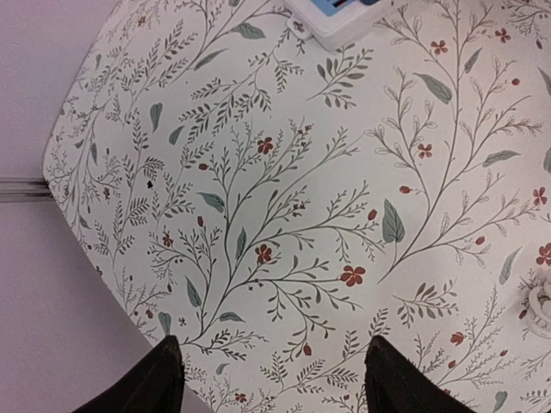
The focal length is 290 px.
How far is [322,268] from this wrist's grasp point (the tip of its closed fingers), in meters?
0.14

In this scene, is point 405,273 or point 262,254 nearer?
point 405,273

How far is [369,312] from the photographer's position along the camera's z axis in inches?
8.38

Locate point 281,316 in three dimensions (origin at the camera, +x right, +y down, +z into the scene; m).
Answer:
(0.007, 0.099, 0.241)

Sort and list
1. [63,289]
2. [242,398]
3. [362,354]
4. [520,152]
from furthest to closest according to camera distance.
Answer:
[63,289] → [242,398] → [362,354] → [520,152]

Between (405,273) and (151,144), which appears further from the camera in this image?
(151,144)

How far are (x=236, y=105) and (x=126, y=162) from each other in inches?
5.90

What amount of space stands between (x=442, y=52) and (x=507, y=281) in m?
0.19

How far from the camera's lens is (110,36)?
32.3cm

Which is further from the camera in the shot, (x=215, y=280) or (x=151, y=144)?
(x=151, y=144)

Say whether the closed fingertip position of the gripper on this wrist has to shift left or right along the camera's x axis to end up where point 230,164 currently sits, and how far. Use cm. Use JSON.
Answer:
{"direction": "left", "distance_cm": 3.8}

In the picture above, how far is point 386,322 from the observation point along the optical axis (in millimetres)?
208

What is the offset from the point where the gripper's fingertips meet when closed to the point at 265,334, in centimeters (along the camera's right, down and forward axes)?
(-0.7, 6.7, 15.4)

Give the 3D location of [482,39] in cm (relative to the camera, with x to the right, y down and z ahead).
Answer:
(16.9, -13.1, 17.0)

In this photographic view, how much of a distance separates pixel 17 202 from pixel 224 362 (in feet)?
1.40

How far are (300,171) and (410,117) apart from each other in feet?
0.31

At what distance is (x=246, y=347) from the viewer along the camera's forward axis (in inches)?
10.02

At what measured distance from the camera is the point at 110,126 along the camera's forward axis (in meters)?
0.32

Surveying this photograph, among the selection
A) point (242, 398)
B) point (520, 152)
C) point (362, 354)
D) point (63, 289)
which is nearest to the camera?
point (520, 152)

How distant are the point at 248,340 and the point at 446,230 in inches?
7.73

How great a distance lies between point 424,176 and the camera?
19.6 centimetres

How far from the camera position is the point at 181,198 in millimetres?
275

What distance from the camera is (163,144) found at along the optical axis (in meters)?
0.28

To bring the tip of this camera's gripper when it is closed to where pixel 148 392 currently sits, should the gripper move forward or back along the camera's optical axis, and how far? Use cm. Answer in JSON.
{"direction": "back", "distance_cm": 2.9}

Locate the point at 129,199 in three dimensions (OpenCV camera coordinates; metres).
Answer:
(-0.161, -0.003, 0.304)

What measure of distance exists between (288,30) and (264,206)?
0.16 metres

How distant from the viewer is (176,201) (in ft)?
0.91
